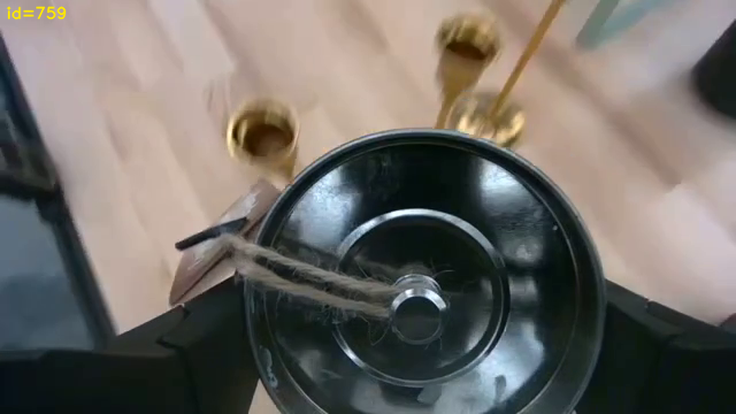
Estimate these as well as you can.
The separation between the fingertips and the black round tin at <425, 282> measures 24 mm.
